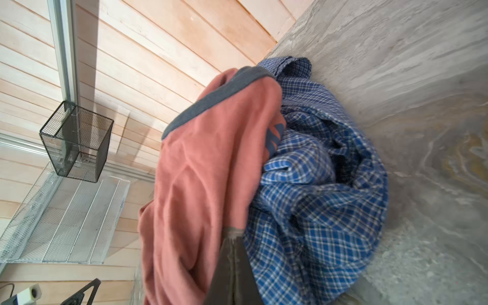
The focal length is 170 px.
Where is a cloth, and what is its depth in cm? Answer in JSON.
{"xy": [317, 210], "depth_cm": 11.6}
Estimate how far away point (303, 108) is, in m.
0.168
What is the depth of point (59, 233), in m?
0.618
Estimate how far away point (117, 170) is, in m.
0.877
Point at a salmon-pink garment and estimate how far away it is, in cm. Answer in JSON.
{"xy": [217, 138], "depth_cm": 12.4}
